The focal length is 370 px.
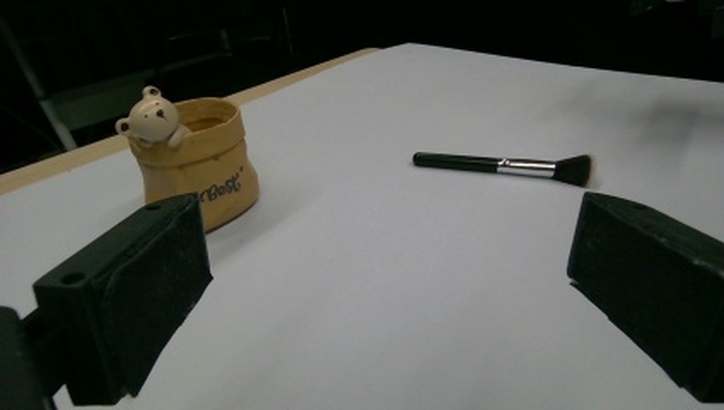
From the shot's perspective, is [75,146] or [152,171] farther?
[75,146]

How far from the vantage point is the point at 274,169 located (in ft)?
1.14

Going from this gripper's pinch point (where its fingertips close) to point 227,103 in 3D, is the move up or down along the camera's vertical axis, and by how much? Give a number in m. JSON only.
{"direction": "up", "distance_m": 0.079}

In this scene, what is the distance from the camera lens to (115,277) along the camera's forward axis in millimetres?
61

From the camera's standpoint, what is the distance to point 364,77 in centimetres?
55.7

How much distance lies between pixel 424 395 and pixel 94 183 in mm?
338

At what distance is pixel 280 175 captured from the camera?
1.113ft

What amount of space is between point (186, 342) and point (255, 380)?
0.05m

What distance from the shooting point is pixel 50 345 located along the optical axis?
56 mm

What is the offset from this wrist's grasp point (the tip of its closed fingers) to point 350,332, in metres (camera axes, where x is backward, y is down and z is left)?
(-0.091, 0.067, 0.016)

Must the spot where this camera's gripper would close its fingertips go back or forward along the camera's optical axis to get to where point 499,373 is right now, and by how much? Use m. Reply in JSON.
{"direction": "forward", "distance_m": 0.069}

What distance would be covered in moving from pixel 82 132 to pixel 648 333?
6.160 ft

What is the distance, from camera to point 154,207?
0.277 feet

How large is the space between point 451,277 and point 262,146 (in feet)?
0.81

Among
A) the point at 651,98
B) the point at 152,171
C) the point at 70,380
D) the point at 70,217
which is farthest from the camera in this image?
the point at 651,98

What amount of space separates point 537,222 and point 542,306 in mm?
79

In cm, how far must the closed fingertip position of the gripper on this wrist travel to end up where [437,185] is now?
21.3

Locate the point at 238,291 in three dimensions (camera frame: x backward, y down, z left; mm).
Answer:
(-228, 53, 76)

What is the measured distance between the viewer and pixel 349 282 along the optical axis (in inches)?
9.11

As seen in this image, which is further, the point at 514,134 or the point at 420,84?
the point at 420,84

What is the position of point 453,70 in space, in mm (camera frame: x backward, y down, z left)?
(-567, -206, -140)

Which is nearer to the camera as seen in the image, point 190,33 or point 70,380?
point 70,380

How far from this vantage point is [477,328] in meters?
0.20

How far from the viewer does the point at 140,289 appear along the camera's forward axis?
2.66 inches

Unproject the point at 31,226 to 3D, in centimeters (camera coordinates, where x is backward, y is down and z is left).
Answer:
(-28.9, 1.6, 26.0)

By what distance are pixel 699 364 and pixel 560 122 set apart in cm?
40.1

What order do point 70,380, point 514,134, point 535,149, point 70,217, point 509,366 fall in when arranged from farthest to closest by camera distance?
1. point 514,134
2. point 535,149
3. point 70,217
4. point 509,366
5. point 70,380
